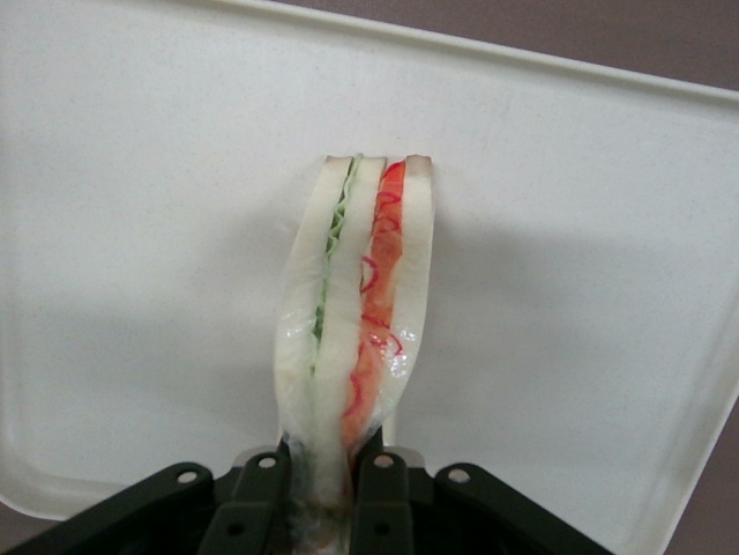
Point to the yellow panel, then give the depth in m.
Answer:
I don't see any yellow panel in this image.
